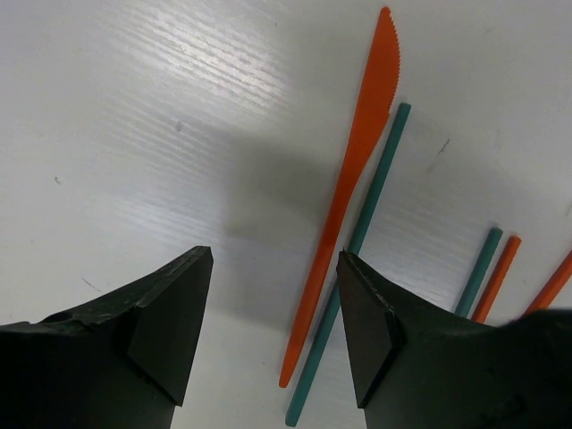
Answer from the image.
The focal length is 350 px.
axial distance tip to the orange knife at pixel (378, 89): 2 inches
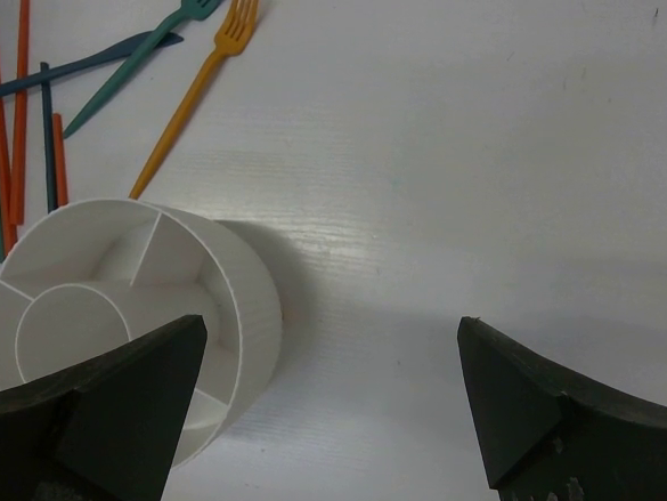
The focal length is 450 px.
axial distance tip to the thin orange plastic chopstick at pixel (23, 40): 11 inches
